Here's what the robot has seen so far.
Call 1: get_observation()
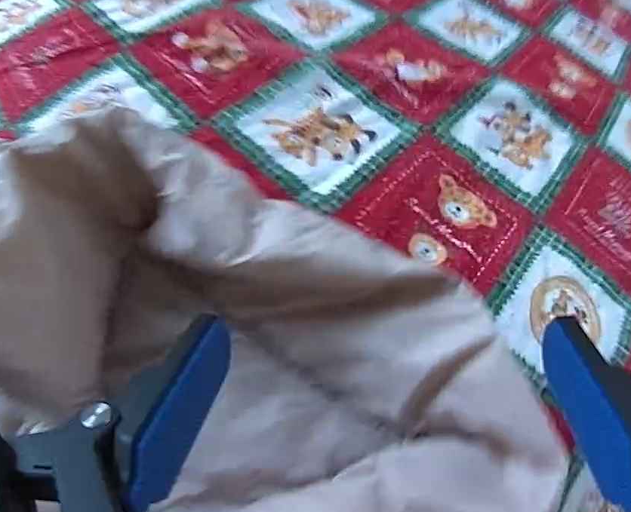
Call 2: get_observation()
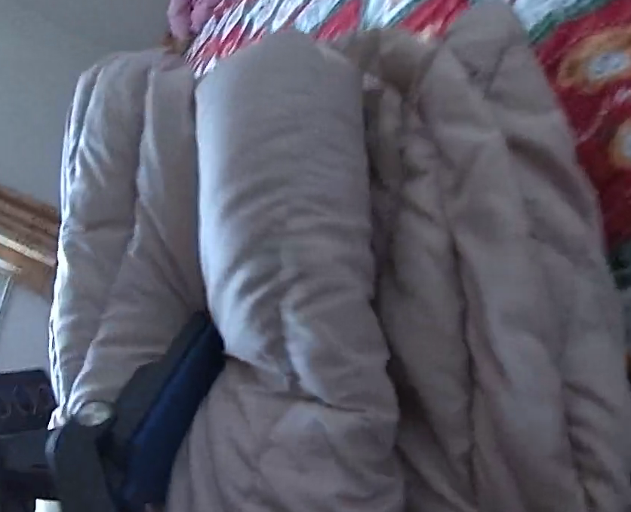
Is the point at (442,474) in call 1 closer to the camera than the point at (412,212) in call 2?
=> No
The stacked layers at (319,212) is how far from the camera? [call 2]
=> 8.3 centimetres
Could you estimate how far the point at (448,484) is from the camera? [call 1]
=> 15.1 centimetres
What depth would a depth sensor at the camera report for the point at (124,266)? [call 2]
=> 10.6 centimetres
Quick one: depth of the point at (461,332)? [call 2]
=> 8.1 centimetres
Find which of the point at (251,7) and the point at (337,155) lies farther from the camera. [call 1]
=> The point at (251,7)
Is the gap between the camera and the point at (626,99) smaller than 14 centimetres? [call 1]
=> No
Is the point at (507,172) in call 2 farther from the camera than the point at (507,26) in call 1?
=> No
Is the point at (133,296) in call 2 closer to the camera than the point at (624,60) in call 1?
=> Yes
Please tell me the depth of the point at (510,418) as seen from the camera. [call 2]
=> 7.0 centimetres
